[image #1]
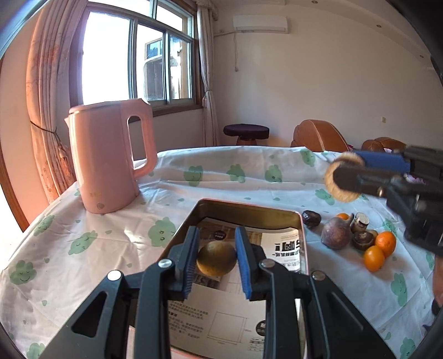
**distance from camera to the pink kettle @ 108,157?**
About 26.3 cm.

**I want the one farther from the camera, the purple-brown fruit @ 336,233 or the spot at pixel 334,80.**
The spot at pixel 334,80 is the more distant one.

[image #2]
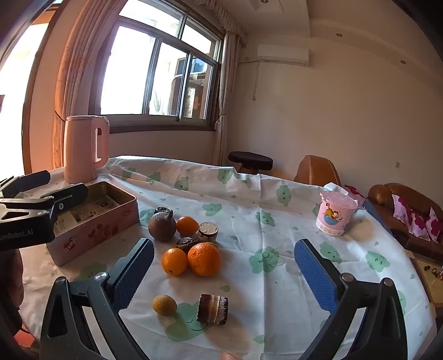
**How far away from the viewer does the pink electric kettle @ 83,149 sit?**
Its depth is about 38.4 cm.

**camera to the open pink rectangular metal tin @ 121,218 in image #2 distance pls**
The open pink rectangular metal tin @ 121,218 in image #2 sits about 25.8 cm away.

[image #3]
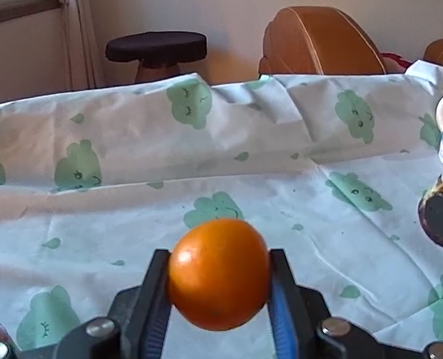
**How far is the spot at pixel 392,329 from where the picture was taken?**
Roughly 17.6 cm.

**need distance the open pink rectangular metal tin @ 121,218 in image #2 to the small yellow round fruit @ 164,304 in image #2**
Best guess: 18.1 cm.

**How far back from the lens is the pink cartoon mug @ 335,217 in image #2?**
It's roughly 32.2 cm from the lens.

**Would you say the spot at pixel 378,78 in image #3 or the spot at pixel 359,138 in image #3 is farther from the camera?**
Farther: the spot at pixel 378,78 in image #3

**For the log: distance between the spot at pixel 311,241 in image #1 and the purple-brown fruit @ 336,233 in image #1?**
Estimated: 4.4 cm.

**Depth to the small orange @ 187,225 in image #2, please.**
28.4 cm or so.

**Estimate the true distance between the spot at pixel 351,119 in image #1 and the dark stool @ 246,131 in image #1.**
Somewhere around 168.3 cm.

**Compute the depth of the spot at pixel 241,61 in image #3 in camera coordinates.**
235.9 cm from the camera.

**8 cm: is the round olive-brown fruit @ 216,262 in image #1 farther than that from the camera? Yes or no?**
yes

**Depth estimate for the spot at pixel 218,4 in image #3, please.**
Its depth is about 216.8 cm.

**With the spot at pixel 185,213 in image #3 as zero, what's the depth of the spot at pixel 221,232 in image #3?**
Around -16.3 cm, I think.

